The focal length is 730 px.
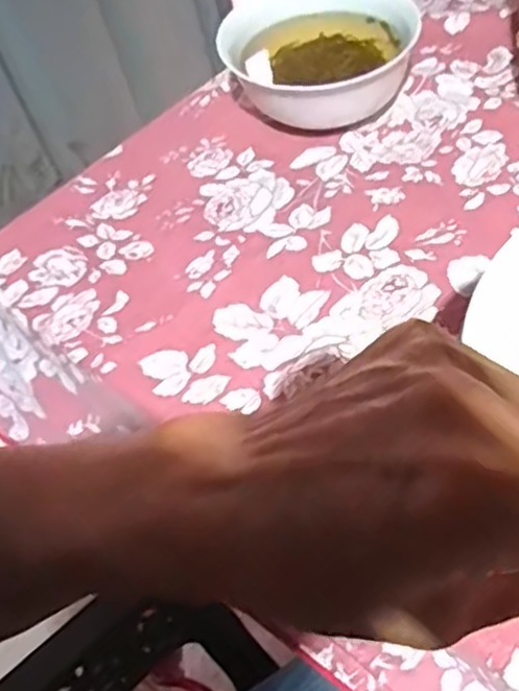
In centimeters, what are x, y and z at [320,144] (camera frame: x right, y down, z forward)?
(4.8, -15.3, 55.5)

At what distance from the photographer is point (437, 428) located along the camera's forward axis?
17.2cm

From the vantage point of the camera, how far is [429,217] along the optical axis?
48.6cm

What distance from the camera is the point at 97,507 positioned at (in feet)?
0.788

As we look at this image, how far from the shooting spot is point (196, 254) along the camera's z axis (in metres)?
0.506

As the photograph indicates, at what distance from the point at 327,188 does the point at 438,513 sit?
391 mm

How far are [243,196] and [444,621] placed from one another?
39.5 centimetres

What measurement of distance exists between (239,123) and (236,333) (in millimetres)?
215

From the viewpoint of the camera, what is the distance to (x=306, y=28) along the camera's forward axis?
0.577 meters

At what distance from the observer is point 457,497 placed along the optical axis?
162 millimetres

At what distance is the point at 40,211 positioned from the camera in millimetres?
561

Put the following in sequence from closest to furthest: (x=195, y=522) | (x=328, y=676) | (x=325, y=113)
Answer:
(x=195, y=522) < (x=328, y=676) < (x=325, y=113)

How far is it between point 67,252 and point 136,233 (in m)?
0.049

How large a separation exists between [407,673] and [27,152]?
1.193 meters

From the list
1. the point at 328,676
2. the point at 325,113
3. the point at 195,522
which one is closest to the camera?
the point at 195,522

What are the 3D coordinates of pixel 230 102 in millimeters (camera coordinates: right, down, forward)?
(-21, -199, 607)

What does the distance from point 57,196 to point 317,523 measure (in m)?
0.445

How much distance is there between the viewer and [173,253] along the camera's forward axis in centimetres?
51.1

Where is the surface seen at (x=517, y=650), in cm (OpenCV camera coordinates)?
(11.6, 13.7, 31.1)

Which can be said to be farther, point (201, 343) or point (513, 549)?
point (201, 343)

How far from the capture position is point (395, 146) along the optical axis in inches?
21.21

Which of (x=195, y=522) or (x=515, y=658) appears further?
(x=515, y=658)
